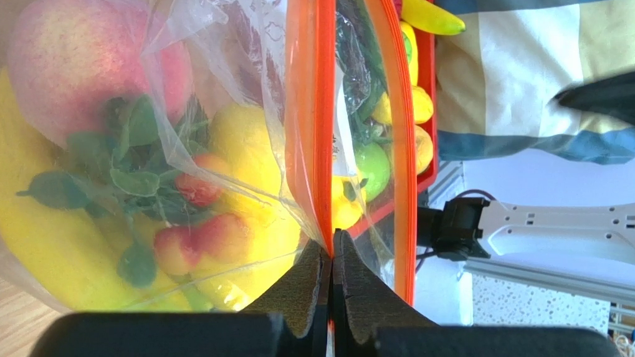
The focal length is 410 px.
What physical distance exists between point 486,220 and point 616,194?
0.36 meters

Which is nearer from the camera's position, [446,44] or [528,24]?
[528,24]

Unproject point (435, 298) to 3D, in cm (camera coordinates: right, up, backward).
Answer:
(24.4, -24.6, -81.6)

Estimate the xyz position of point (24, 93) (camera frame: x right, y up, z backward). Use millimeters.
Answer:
(-156, 45, -221)

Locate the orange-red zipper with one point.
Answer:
(311,99)

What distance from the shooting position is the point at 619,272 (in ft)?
2.47

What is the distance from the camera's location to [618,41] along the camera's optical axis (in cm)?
54.3

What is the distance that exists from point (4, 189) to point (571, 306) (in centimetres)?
115.7

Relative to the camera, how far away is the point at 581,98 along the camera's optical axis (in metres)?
0.15

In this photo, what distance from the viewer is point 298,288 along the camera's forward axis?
9.1cm

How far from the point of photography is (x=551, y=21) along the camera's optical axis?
545mm

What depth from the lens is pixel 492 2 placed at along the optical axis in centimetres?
55.9

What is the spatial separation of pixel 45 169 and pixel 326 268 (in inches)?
7.78

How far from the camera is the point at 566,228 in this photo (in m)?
0.46

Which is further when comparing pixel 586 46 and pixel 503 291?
pixel 503 291

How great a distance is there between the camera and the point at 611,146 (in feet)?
2.06

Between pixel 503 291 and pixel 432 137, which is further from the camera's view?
pixel 503 291

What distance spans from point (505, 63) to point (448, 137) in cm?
14.9

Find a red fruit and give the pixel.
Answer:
(88, 61)
